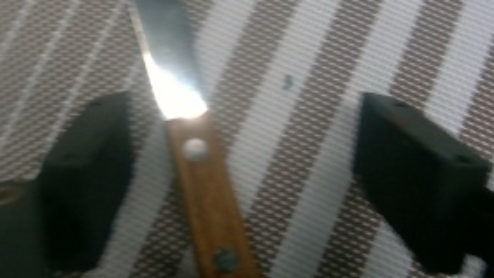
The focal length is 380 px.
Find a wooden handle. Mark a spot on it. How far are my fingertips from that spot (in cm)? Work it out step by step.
Where the fingertips would meet: at (239, 119), depth ≈ 11.2 cm
Wooden handle: at (226, 266), depth ≈ 7.9 cm
Ahead = object depth - fingertip depth = 7.9 - 11.2 = -3.3 cm
Right of the fingertips ≈ -0.5 cm
Down from the fingertips ≈ 2.9 cm
Straight-line distance = √(ahead² + right² + down²) = √((-3.3)² + (-0.5)² + 2.9²) = 4.4 cm
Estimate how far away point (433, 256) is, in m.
0.068
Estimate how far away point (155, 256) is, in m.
0.102
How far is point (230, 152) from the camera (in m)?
0.107
